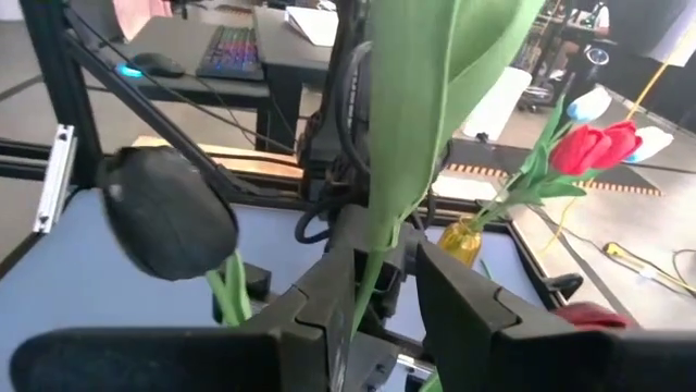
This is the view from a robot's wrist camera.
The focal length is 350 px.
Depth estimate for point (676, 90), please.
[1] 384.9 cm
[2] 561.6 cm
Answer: [1] 384.9 cm
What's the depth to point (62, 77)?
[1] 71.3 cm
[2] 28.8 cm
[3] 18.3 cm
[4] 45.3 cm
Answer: [4] 45.3 cm
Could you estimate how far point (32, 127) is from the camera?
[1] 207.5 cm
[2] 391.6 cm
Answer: [1] 207.5 cm
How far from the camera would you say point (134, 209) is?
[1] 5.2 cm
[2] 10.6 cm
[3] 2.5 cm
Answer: [2] 10.6 cm
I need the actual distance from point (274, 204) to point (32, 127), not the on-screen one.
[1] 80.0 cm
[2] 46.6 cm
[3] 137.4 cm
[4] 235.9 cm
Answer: [4] 235.9 cm
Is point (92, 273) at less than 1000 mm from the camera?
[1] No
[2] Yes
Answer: [2] Yes
